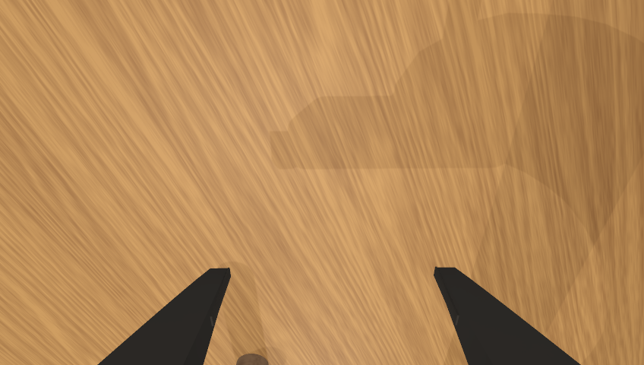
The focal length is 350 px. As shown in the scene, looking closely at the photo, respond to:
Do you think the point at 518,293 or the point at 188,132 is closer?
the point at 188,132

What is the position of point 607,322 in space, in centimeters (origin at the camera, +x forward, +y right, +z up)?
(27.2, 22.5, -11.0)

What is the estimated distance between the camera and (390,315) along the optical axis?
10.53 inches

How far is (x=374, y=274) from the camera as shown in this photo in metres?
0.249

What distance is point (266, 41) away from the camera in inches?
7.08

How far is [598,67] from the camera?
187 millimetres

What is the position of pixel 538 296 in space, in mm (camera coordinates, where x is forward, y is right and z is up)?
(260, 163, -86)

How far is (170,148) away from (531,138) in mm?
214

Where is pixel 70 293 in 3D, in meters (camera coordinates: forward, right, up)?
(0.255, -0.186, -0.082)

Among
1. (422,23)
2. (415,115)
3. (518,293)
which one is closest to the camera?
(422,23)

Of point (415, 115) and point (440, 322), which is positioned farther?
point (440, 322)

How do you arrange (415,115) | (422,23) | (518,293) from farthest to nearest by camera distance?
(518,293) → (415,115) → (422,23)

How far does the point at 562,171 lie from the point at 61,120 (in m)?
0.300

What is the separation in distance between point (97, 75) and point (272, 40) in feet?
0.318

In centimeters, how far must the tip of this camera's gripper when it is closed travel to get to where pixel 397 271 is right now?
11.4

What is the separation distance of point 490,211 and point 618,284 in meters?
0.126

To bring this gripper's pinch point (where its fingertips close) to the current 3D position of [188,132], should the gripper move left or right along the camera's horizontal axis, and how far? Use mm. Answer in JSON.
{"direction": "left", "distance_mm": 82}

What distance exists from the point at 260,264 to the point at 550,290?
215 millimetres

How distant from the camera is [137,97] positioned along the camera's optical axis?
0.630ft

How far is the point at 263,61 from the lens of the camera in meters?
0.184

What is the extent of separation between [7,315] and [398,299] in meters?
0.298

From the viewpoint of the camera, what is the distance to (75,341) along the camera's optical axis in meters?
0.277

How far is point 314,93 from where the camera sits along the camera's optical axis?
19.2cm

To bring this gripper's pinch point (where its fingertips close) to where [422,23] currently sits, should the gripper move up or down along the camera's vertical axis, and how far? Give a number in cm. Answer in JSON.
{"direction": "up", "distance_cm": 11.9}

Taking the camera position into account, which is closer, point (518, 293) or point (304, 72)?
point (304, 72)

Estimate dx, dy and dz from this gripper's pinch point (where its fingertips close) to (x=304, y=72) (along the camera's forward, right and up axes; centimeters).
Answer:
(3.8, -1.4, 9.8)

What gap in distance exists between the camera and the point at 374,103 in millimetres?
194
